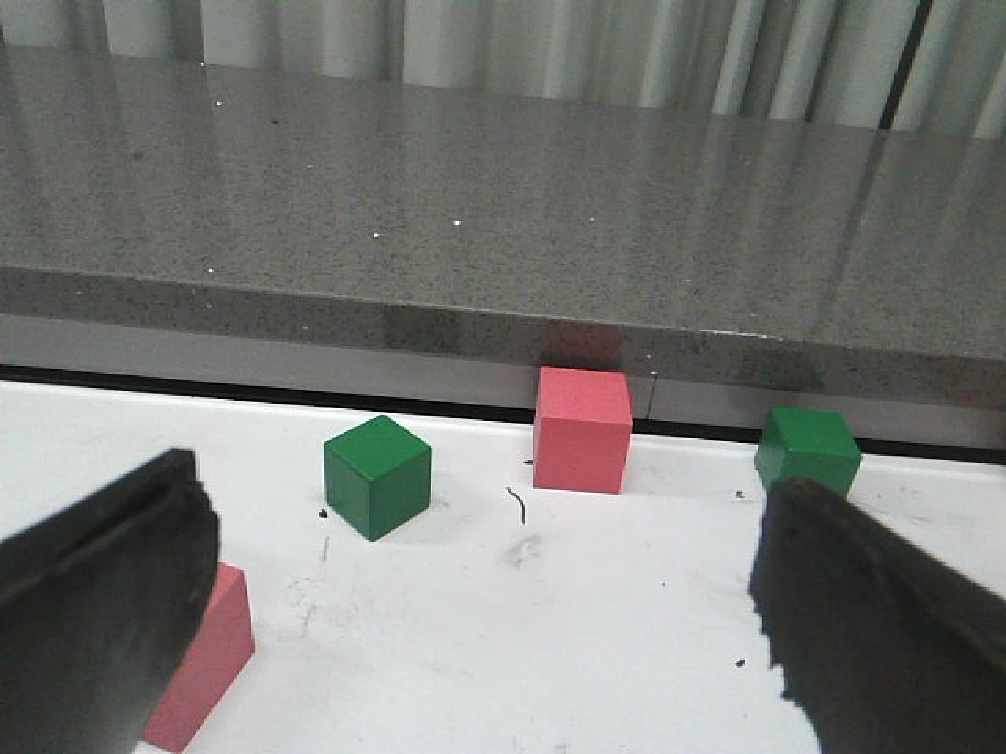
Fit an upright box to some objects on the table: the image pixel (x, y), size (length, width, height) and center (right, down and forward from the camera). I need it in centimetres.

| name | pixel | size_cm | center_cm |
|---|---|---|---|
| green block | [378, 473] | [4.8, 4.8, 4.9] | [-7.7, 6.5, 47.9] |

